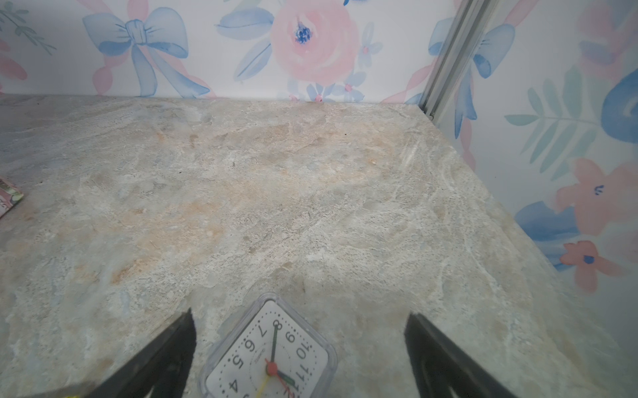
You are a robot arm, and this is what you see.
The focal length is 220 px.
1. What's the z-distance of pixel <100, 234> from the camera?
20.1 cm
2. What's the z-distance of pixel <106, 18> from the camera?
32.5 cm
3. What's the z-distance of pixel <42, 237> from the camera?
19.6 cm
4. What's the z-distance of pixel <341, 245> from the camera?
20.8 cm
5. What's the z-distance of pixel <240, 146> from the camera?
29.6 cm
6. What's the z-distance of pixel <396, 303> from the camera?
17.8 cm
